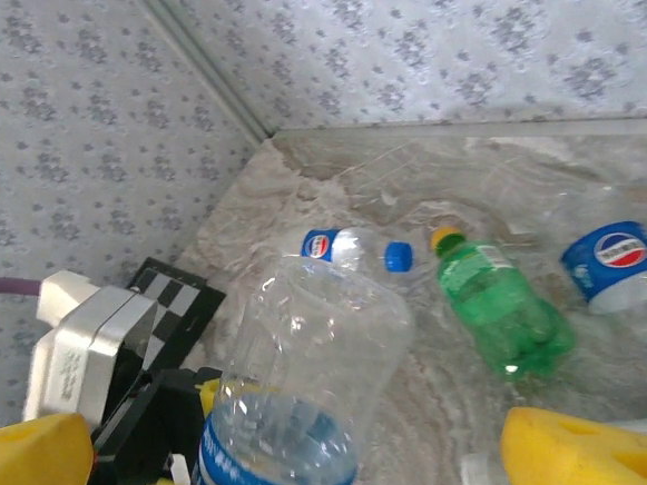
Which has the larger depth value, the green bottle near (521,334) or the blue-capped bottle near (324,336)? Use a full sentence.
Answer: Looking at the green bottle near (521,334) and the blue-capped bottle near (324,336), the one further back is the green bottle.
